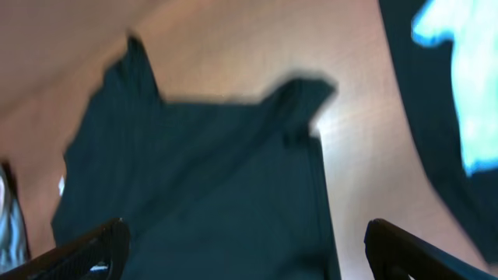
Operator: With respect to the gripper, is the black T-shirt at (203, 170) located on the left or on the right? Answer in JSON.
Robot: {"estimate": "left"}
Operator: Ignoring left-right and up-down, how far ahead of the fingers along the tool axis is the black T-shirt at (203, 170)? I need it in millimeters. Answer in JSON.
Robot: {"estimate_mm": 322}
